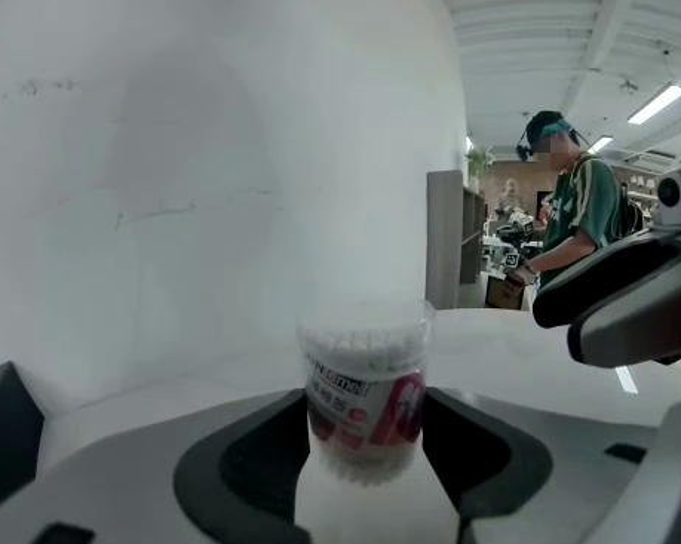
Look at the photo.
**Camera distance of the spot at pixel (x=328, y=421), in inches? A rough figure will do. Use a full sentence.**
From where the picture was taken, the spot at pixel (x=328, y=421) is about 3 inches away.

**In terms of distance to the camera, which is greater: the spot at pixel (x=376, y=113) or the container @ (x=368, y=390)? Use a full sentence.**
Comparing the container @ (x=368, y=390) and the spot at pixel (x=376, y=113), the more distant object is the spot at pixel (x=376, y=113).

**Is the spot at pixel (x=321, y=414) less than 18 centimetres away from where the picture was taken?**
yes

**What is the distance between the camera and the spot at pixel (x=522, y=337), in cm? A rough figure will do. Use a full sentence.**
The z-distance from the camera to the spot at pixel (x=522, y=337) is 21 centimetres.

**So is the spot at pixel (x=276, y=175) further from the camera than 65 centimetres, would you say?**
no

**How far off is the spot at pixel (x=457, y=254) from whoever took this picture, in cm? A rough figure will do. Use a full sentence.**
The distance between the lens and the spot at pixel (x=457, y=254) is 76 centimetres.

